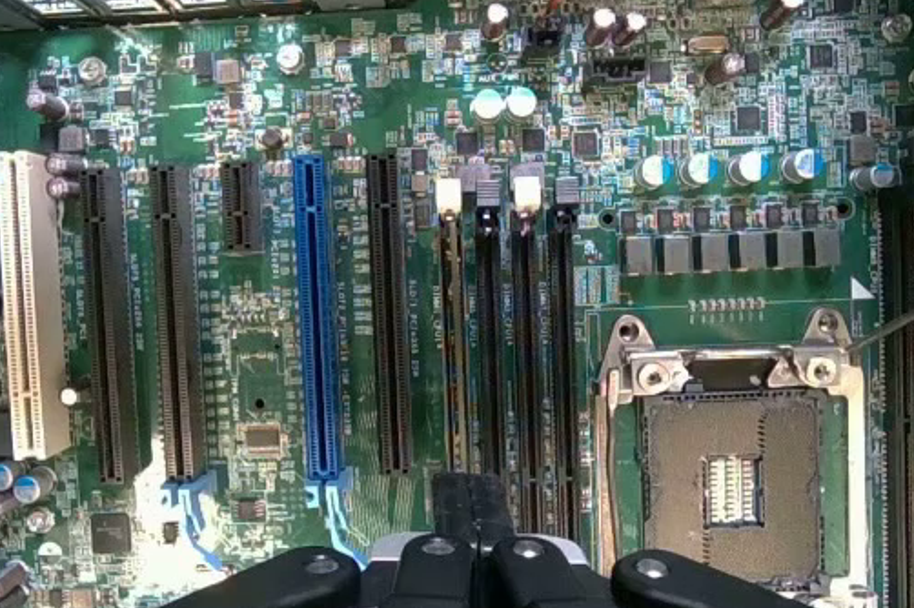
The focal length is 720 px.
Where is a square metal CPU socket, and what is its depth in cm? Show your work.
Location: (732, 457)
Endpoints: (647, 486), (818, 486)
Span in pixels = 818 − 647 = 171 px
Actual span ≈ 4.9 cm
Distance = focal length × actual span / span in pixels = 720 × 4.9 / 171 = 20.6 cm
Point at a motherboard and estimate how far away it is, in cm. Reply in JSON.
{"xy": [295, 266], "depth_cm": 21.1}
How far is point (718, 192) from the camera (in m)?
0.20
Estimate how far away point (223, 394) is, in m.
0.21
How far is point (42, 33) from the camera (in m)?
0.21
